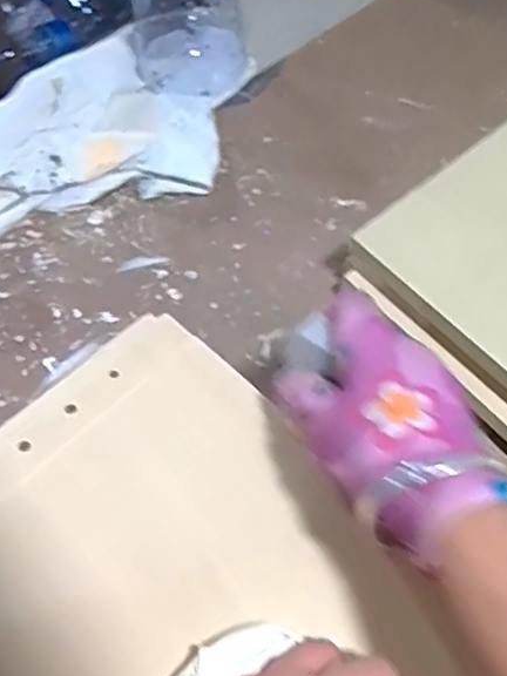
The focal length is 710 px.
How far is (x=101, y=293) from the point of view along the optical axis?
1.701 ft

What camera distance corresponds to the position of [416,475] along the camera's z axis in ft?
0.876

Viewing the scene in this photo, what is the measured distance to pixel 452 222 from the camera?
1.677 ft

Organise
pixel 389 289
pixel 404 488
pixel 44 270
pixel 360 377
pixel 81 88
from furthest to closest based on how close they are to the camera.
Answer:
pixel 81 88 > pixel 44 270 > pixel 389 289 > pixel 360 377 > pixel 404 488

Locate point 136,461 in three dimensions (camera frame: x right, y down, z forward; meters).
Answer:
(-0.060, 0.064, 0.361)

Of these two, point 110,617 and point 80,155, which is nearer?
point 110,617

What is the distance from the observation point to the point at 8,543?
34.1 centimetres

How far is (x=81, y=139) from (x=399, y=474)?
0.405 meters

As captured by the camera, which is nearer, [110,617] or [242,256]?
[110,617]

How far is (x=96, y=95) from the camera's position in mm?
603

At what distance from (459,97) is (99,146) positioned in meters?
0.322

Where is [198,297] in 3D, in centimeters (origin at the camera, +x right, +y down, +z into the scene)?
(-4.0, -2.9, 51.8)

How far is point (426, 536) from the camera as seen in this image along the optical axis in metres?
0.256

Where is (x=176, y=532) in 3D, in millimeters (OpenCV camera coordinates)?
(-38, 96, 346)

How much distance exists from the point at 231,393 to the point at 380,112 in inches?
14.07

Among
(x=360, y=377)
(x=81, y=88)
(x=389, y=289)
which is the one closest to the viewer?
(x=360, y=377)

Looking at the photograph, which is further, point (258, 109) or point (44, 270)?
point (258, 109)

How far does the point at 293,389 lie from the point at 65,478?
12.6cm

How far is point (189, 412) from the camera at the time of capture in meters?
0.375

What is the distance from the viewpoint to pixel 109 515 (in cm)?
34.8

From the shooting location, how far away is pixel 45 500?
0.353 meters

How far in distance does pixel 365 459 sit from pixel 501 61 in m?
0.530

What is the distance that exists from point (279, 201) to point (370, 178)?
0.268 feet
